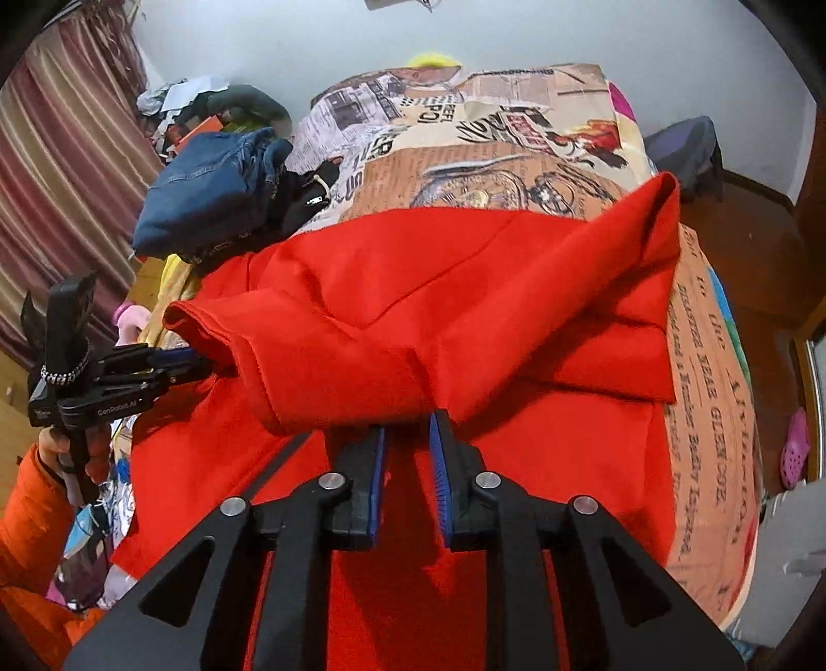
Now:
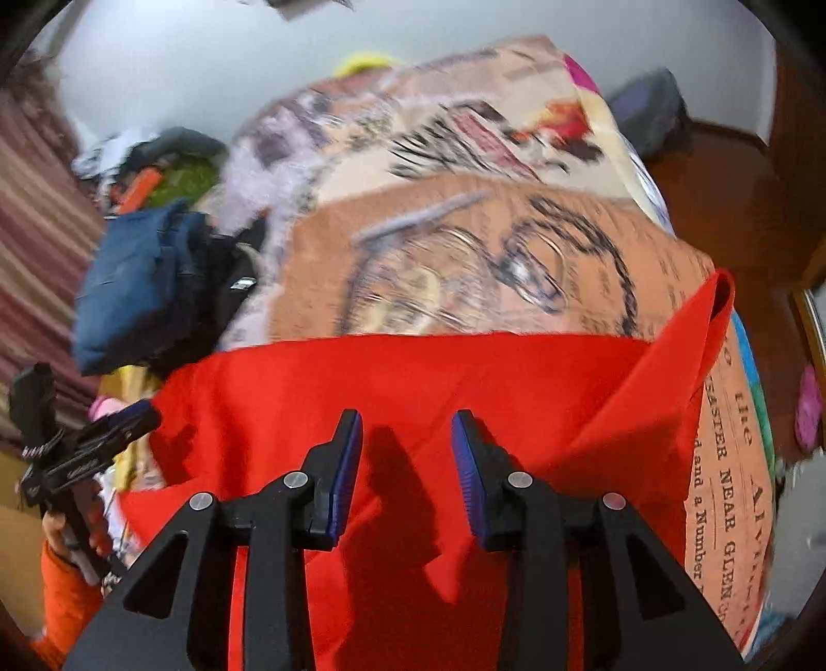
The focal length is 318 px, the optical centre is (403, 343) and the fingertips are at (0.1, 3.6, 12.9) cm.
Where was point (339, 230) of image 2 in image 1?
[410, 166]
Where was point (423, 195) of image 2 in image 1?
[481, 152]
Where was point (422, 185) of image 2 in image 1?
[481, 145]
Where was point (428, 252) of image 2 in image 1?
[480, 182]
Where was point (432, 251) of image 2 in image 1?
[484, 181]
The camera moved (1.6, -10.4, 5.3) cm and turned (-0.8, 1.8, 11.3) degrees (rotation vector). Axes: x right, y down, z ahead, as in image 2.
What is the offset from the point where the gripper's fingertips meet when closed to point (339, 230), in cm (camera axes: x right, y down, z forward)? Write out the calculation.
Match in image 1: (410, 166)
Lens distortion: too large to triangulate
Depth by eye ~ 27.6 cm
Right of the camera ~ -5.8 cm
Down from the camera ~ -10.4 cm
From the fingertips = (right, down, depth) - fingertips = (-5.8, -10.4, 27.6) - (0.1, 3.6, 12.9) = (-5.9, -14.0, 14.7) cm
Would the fingertips close on that exact spot? no
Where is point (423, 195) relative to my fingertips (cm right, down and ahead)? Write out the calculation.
Match in image 1: (481, 152)
Lens distortion: too large to triangulate
Depth by eye ~ 24.5 cm
Right of the camera ~ 1.7 cm
Down from the camera ~ -12.4 cm
From the fingertips = (right, down, depth) - fingertips = (1.7, -12.4, 24.5) - (0.1, 3.6, 12.9) = (1.6, -16.0, 11.6) cm
Would the fingertips close on that exact spot? no
